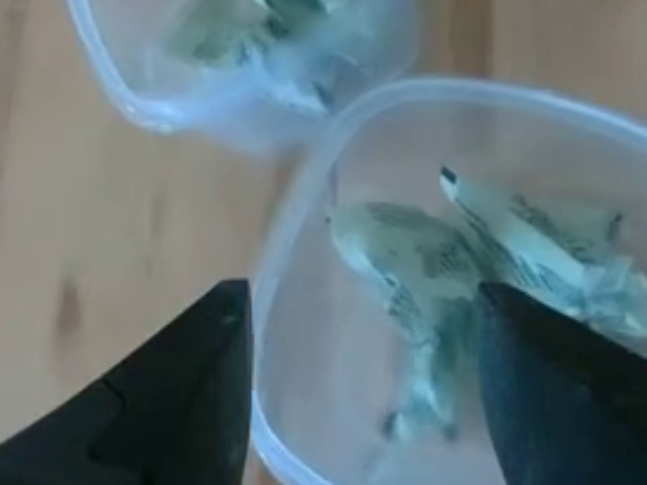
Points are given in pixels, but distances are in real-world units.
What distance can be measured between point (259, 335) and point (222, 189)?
45mm

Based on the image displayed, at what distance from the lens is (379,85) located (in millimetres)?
209

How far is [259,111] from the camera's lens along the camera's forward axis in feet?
0.662

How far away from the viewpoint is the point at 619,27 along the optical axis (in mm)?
197

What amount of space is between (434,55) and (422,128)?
0.022 meters

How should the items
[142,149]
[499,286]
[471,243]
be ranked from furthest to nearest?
[142,149], [471,243], [499,286]

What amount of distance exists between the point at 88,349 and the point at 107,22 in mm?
110

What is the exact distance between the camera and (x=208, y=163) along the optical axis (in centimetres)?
22.7

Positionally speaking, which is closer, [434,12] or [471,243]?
[471,243]

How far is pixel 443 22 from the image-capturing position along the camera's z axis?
0.214 metres

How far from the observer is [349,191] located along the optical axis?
0.210m

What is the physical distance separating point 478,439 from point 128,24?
0.559ft

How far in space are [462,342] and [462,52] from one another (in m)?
0.082

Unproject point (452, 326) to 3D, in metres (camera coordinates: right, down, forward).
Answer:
(0.029, 0.019, 0.176)

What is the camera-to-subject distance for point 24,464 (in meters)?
0.058

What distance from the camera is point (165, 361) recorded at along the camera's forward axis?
80mm

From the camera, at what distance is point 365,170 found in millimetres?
210

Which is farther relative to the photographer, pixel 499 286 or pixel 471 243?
pixel 471 243

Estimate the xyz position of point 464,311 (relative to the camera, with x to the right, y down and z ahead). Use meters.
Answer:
(0.032, 0.015, 0.176)

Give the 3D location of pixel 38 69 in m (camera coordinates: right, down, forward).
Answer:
(-0.099, -0.060, 0.258)

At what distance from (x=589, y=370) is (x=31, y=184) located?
21.0cm

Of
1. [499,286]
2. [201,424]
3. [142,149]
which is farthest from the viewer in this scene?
[142,149]

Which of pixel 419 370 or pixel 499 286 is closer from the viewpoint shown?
pixel 499 286
